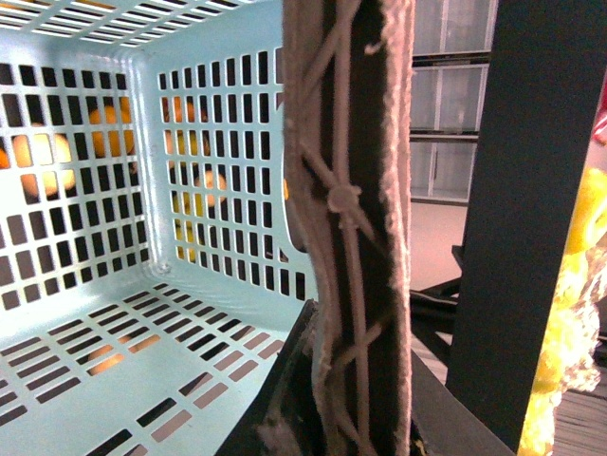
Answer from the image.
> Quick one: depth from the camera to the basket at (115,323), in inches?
12.3 inches.
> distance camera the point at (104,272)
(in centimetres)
33.9 centimetres.
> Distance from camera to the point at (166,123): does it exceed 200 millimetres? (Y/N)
Y.
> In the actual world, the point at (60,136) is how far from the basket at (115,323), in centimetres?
15.4 centimetres.
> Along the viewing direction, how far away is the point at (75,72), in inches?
11.4 inches.
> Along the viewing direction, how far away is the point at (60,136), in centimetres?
28.9 centimetres.
